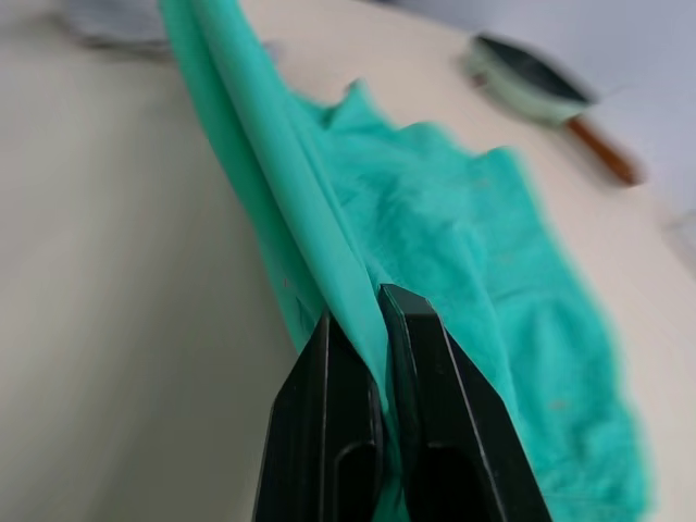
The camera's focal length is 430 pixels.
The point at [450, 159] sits thirty-five centimetres from the camera.
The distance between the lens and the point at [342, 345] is seven centimetres.
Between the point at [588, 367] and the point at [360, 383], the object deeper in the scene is the point at [588, 367].
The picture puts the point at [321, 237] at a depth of seven centimetres.
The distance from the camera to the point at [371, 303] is seven centimetres.
